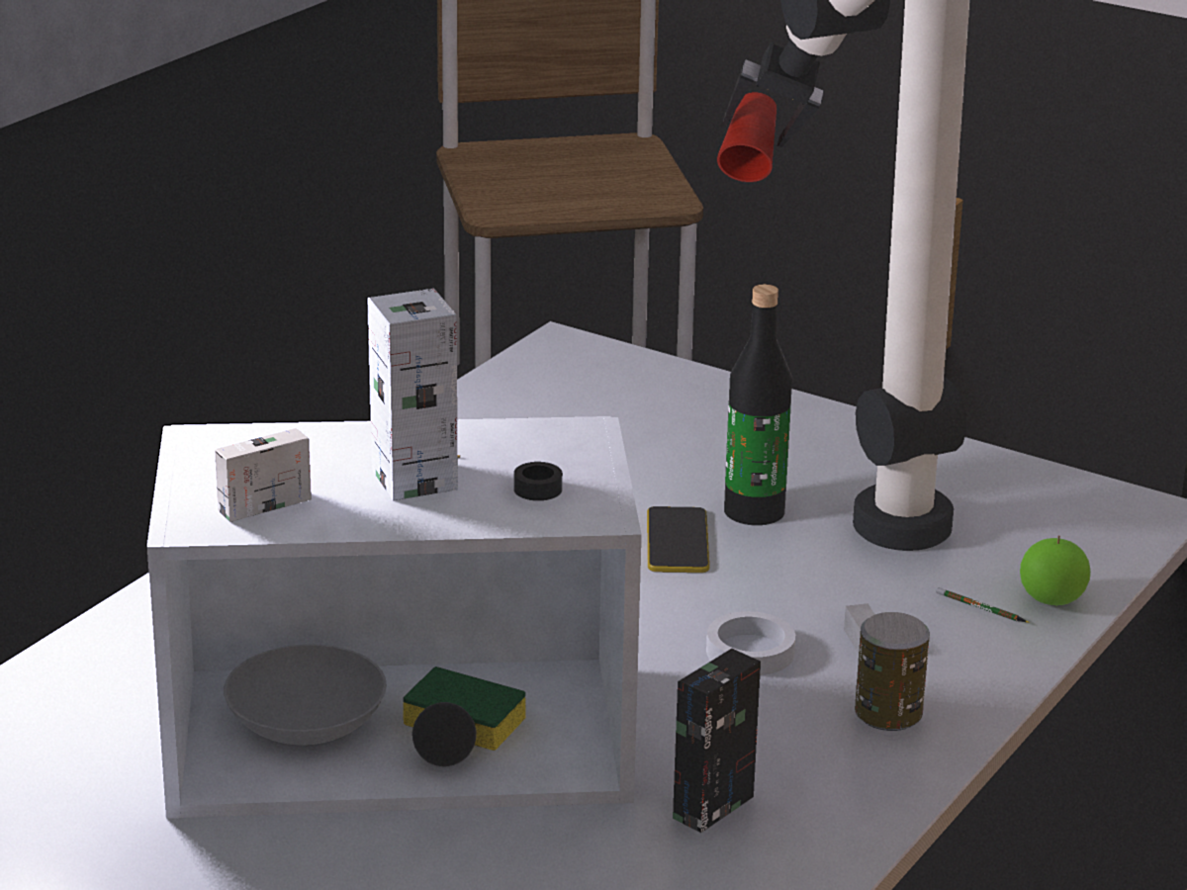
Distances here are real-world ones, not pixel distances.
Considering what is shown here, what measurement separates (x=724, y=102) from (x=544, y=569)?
3.911 m

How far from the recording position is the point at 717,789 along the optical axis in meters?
2.672

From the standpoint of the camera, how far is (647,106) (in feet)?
16.646

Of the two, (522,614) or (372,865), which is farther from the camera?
(522,614)

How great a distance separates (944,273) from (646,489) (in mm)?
498

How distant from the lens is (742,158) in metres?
3.450

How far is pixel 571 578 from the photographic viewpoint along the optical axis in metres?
2.890

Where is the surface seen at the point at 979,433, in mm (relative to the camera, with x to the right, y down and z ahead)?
(734, -22, 5015)

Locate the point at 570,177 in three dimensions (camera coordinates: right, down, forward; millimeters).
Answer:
(-43, -498, 4908)

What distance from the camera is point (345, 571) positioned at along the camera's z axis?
2.863 metres

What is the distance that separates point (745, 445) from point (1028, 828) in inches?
38.58

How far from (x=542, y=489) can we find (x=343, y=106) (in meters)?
4.081

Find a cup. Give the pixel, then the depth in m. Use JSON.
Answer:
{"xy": [750, 139], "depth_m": 3.385}

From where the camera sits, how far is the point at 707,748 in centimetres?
263.2

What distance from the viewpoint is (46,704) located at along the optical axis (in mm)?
2869

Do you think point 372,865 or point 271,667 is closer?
point 372,865

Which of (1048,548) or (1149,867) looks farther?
(1149,867)

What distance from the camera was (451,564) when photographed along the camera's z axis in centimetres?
287.0

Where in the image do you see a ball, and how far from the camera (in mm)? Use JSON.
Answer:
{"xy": [444, 734], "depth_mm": 2708}
